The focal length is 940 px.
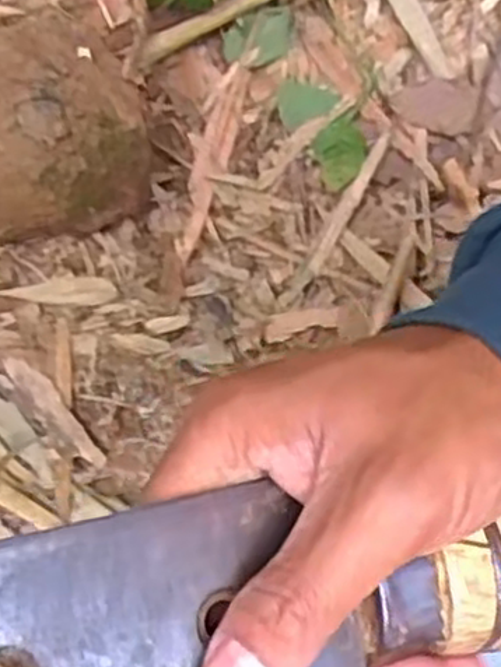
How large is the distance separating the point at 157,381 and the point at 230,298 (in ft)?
0.274

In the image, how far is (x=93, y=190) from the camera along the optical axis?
0.672 meters

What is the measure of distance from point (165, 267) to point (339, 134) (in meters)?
0.164

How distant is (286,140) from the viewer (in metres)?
0.712

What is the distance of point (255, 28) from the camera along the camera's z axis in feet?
2.370

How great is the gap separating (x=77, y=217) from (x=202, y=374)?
0.490ft

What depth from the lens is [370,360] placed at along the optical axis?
0.763ft

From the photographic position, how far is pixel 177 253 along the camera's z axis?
70.7 cm

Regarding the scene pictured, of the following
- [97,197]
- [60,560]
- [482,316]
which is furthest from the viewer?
[97,197]

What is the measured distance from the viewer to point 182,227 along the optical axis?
0.717m

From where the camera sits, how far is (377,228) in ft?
2.298

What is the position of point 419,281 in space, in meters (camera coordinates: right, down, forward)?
(0.121, -0.038, 0.686)

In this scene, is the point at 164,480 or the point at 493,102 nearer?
the point at 164,480

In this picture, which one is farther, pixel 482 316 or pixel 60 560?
pixel 482 316

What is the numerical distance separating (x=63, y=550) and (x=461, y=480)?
3.61 inches

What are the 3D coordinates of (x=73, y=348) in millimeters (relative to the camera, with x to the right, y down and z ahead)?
(-135, 12, 706)

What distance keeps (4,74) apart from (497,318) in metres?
0.494

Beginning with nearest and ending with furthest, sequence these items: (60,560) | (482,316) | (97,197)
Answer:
1. (60,560)
2. (482,316)
3. (97,197)

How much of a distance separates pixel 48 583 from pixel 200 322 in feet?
1.627

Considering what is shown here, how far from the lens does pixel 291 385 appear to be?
232mm

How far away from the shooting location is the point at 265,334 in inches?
27.30

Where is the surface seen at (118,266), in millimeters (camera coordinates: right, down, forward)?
(-102, -52, 710)

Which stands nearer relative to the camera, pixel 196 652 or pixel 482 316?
pixel 196 652
